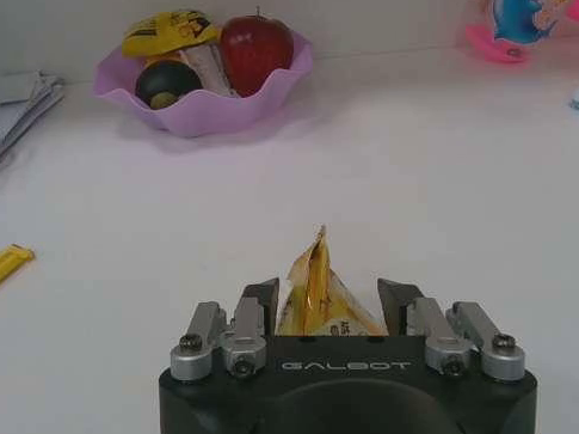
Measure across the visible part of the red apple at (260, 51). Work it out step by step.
Physical size ≈ 7.4 cm
Edge pixels: (222, 62), (293, 43)
Size in the image = √((293 − 222)² + (62 − 43)²) = 73 px
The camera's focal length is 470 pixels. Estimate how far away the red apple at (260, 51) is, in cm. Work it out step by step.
Distance = focal length × physical size ÷ size in the image = 470 × 7.4 ÷ 73 = 47.6 cm
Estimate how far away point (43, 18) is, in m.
0.531
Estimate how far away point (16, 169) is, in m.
0.413
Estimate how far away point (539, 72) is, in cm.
52.1
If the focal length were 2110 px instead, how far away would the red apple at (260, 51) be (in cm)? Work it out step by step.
Distance = focal length × physical size ÷ size in the image = 2110 × 7.4 ÷ 73 = 213.9 cm
